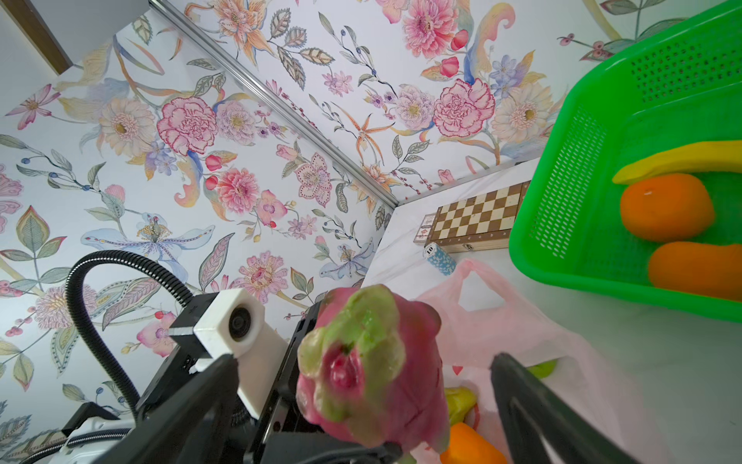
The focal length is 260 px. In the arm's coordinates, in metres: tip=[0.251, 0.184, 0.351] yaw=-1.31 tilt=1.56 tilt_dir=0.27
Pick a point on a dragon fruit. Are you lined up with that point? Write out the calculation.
Dragon fruit: at (373, 369)
Spot straight below the gripper: below the picture
Offset right in the picture ≈ -0.014 m
Offset up in the picture ≈ 0.015 m
Picture right, in the arm's axes = (cos(yaw), sin(yaw)) = (cos(-1.31), sin(-1.31)) = (0.258, -0.966)
Picture up, in the arm's axes = (-sin(yaw), cos(yaw)) = (0.966, 0.258)
Move = offset right × picture right + offset up × picture up = -0.014 × (0.258, -0.966) + 0.015 × (0.966, 0.258) = (0.011, 0.017) m
New position = tip + move = (0.251, 0.184) + (0.011, 0.017) = (0.262, 0.201) m
Distance to move = √(0.011² + 0.017²) = 0.02025 m
Lined up (within 0.02 m)? 0.02025 ≥ 0.02, so no
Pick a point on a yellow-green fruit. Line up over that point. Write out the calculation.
Yellow-green fruit: at (460, 401)
Spot straight below the gripper: below the picture
Offset right in the picture ≈ -0.132 m
Offset up in the picture ≈ 0.153 m
Picture right, in the arm's axes = (cos(yaw), sin(yaw)) = (cos(-1.31), sin(-1.31)) = (0.258, -0.966)
Picture up, in the arm's axes = (-sin(yaw), cos(yaw)) = (0.966, 0.258)
Move = offset right × picture right + offset up × picture up = -0.132 × (0.258, -0.966) + 0.153 × (0.966, 0.258) = (0.114, 0.167) m
New position = tip + move = (0.251, 0.184) + (0.114, 0.167) = (0.365, 0.351) m
Distance to move = √(0.114² + 0.167²) = 0.202 m
Lined up before moving (within 0.02 m)? 0.202 ≥ 0.02, so no
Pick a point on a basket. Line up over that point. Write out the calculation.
Basket: at (562, 201)
Spot straight below the gripper: below the picture
Offset right in the picture ≈ 0.149 m
Offset up in the picture ≈ 0.295 m
Picture right, in the arm's axes = (cos(yaw), sin(yaw)) = (cos(-1.31), sin(-1.31)) = (0.258, -0.966)
Picture up, in the arm's axes = (-sin(yaw), cos(yaw)) = (0.966, 0.258)
Move = offset right × picture right + offset up × picture up = 0.149 × (0.258, -0.966) + 0.295 × (0.966, 0.258) = (0.323, -0.068) m
New position = tip + move = (0.251, 0.184) + (0.323, -0.068) = (0.574, 0.116) m
Distance to move = √(0.323² + (-0.068)²) = 0.330 m
Lined up before moving (within 0.02 m)? 0.330 ≥ 0.02, so no
